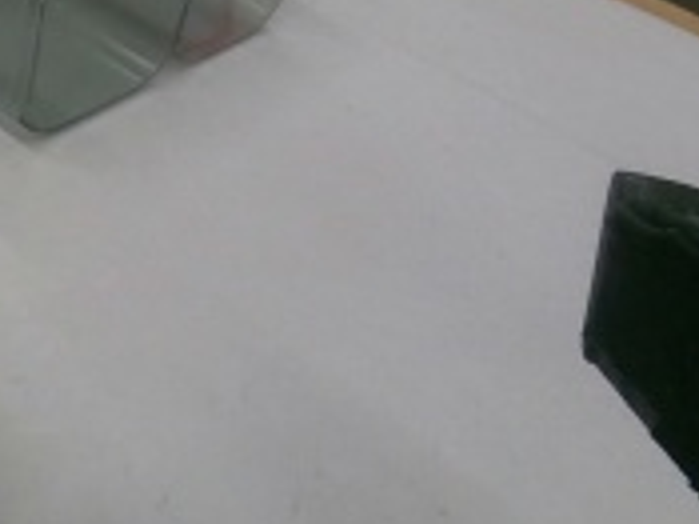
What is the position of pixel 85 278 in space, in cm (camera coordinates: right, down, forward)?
(-5.5, 0.3, 17.6)

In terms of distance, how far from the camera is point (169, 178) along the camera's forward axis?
21.0 cm

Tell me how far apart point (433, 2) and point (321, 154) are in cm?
13.5

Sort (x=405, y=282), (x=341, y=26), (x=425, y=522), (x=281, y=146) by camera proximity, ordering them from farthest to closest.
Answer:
(x=341, y=26), (x=281, y=146), (x=405, y=282), (x=425, y=522)

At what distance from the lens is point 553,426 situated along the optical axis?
0.642 feet

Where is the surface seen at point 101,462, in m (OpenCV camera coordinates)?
(-0.043, 0.035, 0.148)

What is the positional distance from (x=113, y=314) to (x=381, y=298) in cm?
6.4

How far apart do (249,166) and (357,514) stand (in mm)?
99

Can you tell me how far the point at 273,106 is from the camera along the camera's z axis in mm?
251

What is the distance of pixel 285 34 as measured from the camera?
285mm

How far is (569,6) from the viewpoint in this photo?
391mm

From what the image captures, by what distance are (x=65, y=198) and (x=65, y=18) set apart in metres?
0.04

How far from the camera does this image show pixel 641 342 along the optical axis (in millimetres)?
98

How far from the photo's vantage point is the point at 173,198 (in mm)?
205

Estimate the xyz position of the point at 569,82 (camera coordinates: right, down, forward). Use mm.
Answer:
(79, -67, 332)

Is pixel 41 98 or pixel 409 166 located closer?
pixel 41 98

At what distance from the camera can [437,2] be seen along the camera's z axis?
348mm

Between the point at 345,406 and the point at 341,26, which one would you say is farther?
the point at 341,26

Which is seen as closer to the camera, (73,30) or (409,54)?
(73,30)

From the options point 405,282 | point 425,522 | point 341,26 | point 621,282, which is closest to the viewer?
point 621,282

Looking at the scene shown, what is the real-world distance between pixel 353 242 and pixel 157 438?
8.0 centimetres

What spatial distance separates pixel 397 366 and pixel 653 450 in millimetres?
58

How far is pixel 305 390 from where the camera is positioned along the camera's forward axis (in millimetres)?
178
